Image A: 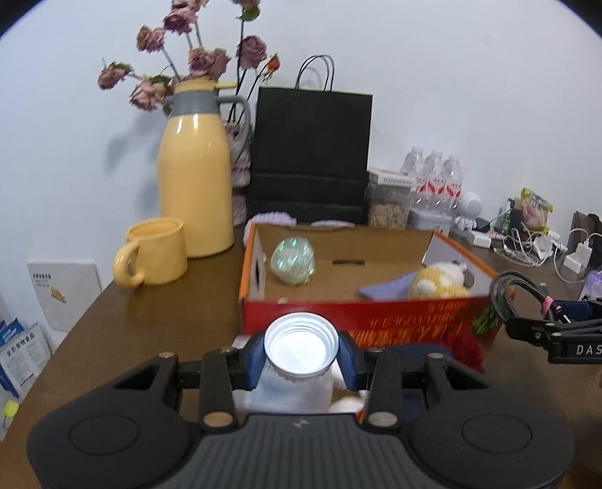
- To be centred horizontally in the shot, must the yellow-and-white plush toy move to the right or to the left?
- left
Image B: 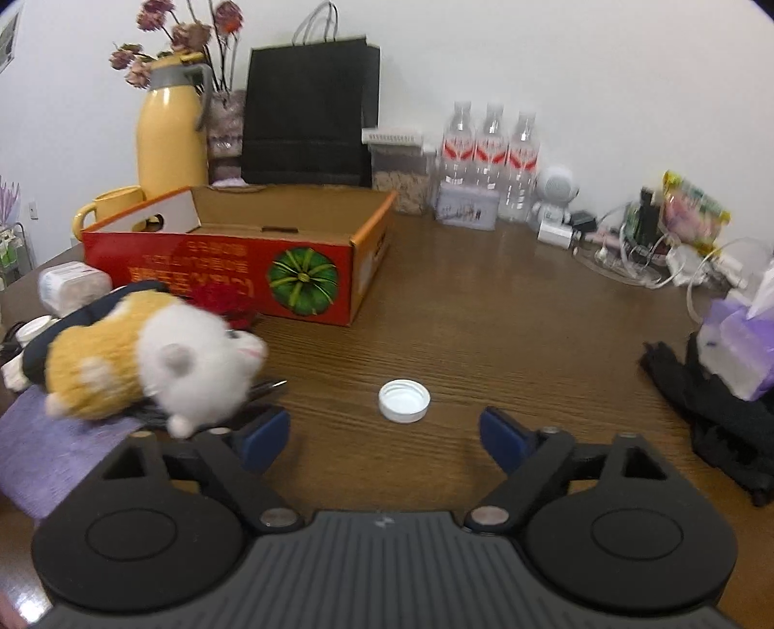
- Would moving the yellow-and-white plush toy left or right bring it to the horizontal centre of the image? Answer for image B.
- right
